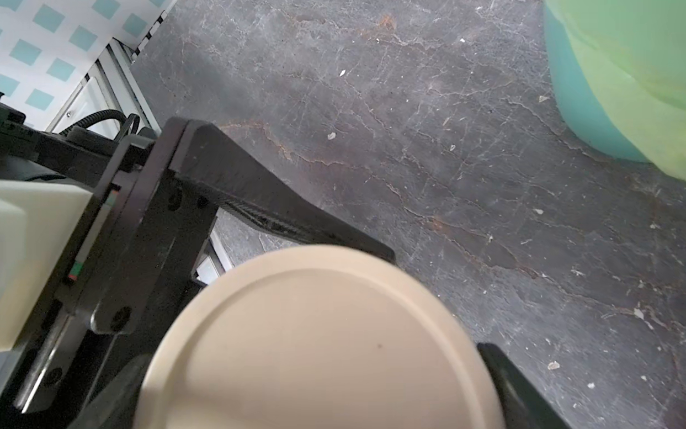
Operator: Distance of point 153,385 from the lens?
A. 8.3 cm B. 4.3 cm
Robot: A.
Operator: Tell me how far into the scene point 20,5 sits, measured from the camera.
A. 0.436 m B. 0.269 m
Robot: A.
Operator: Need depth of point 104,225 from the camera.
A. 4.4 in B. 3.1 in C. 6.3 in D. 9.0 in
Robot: A.
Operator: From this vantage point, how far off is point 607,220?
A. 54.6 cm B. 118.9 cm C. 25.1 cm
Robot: C.
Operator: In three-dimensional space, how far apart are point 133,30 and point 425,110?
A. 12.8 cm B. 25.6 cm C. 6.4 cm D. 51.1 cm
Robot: D.
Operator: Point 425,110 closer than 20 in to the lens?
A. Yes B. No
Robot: A.
